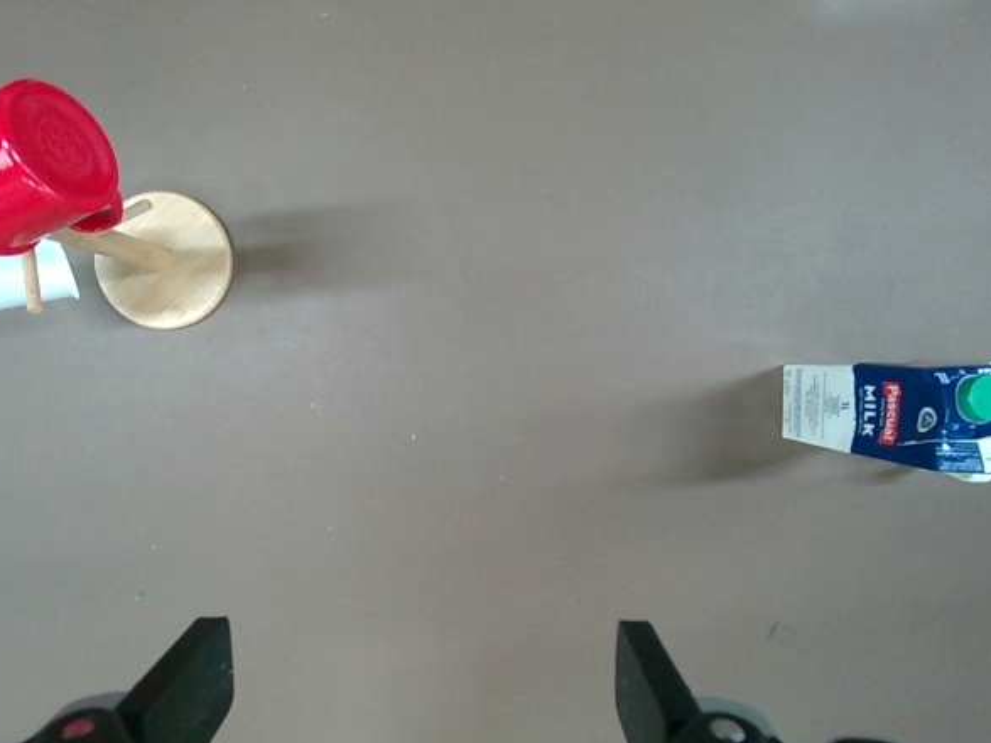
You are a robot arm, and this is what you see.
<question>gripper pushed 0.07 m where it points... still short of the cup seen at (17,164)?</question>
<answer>Yes</answer>
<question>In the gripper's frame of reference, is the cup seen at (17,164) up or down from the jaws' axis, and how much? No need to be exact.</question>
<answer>Up 0.17 m</answer>
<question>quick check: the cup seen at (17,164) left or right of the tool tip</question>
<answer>Left</answer>
